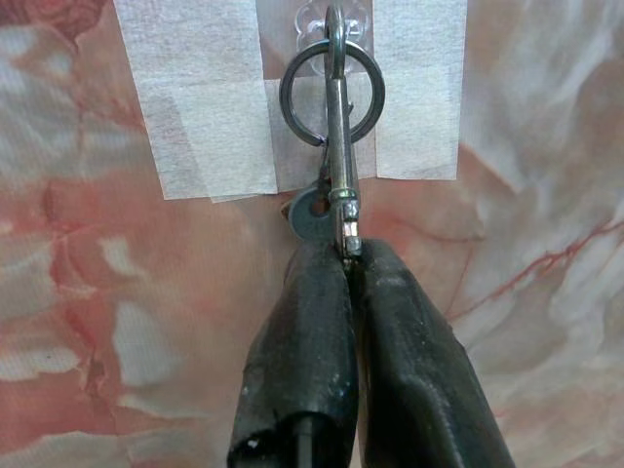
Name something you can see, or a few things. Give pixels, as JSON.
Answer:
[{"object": "clear hook", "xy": [308, 27]}, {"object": "key ring", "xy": [379, 93]}]

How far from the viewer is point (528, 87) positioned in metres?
0.143

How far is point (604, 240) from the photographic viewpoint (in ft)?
0.662

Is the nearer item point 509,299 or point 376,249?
point 376,249

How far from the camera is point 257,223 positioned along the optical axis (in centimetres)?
13.1

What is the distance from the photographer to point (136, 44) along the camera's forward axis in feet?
0.328

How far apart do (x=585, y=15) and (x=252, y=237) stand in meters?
0.141

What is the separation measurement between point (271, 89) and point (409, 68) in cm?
4.5

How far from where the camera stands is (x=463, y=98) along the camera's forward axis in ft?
0.444

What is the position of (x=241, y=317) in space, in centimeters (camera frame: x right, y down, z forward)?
(-2.6, 3.2, 14.5)

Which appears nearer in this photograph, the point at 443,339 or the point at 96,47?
the point at 443,339

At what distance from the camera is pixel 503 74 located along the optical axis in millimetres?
137

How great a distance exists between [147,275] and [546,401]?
0.265 metres

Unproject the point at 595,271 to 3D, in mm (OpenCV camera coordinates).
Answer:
(155, 23, 211)

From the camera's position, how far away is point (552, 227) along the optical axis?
182mm

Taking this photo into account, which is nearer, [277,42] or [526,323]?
[277,42]

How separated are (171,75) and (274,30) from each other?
0.100 feet

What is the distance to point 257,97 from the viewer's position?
114 millimetres
